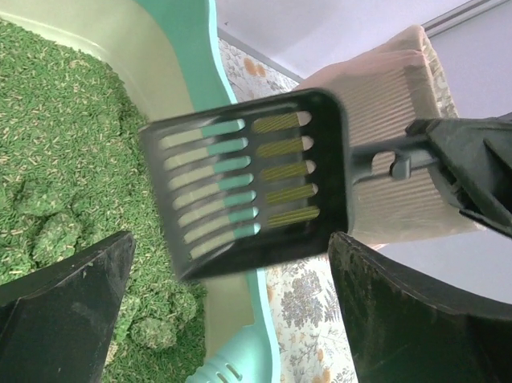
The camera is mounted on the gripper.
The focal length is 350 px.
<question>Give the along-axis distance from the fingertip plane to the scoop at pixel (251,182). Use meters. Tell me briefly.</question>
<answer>0.060 metres forward.</answer>
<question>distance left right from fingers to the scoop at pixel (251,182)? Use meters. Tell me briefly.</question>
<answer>Just about 0.011 metres to the right.</answer>
